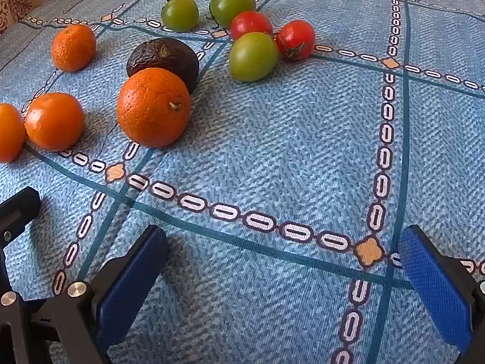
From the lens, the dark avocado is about 134 millimetres away.
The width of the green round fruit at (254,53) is 28 millimetres.
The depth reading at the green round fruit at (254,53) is 150 millimetres.
